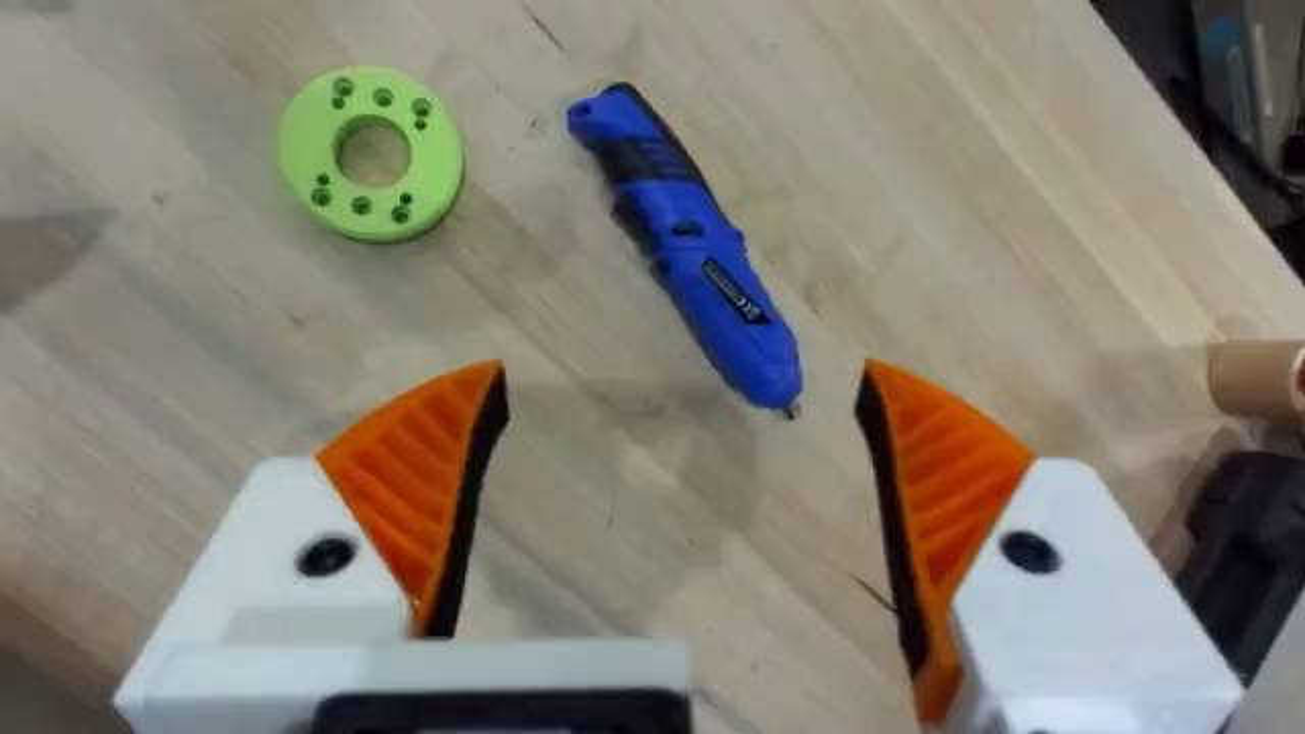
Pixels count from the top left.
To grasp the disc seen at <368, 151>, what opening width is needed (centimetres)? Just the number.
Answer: 9.0
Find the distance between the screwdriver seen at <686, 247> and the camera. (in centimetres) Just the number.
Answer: 40.4
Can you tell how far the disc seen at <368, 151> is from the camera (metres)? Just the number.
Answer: 0.393
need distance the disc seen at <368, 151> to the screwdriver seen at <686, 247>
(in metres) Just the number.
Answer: 0.175
